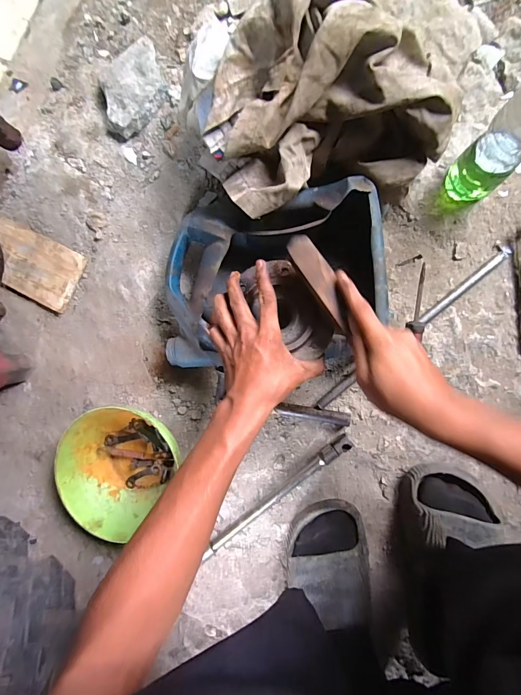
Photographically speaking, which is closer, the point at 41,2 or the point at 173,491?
the point at 173,491

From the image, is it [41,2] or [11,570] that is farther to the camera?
[41,2]

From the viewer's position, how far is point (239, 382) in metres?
0.376

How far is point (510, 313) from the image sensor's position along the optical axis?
49.2cm

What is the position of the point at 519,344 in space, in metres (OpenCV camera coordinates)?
(0.367, -0.004, 0.488)

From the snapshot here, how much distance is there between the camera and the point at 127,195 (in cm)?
55.6

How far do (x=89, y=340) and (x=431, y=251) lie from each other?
55.0cm

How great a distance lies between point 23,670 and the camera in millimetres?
399

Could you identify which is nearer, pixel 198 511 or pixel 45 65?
pixel 198 511

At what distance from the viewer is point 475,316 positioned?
0.496 metres

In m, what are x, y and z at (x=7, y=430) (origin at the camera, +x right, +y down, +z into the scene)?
(-0.427, 0.140, 0.580)

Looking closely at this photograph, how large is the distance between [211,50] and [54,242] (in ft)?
1.175

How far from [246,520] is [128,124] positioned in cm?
62.0

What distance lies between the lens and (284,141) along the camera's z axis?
0.406 metres

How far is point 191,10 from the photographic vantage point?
56.6cm

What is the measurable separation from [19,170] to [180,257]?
1.040ft

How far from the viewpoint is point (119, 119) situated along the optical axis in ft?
1.701

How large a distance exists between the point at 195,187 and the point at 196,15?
0.941 ft

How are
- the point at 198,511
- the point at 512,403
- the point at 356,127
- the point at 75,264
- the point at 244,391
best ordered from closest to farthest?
1. the point at 198,511
2. the point at 244,391
3. the point at 356,127
4. the point at 512,403
5. the point at 75,264

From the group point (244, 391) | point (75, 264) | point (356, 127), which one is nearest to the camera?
point (244, 391)

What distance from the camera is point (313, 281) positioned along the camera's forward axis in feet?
1.245

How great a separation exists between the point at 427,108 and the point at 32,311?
2.047ft

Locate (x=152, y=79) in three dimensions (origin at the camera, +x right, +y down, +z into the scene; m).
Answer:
(-0.159, -0.396, 0.510)
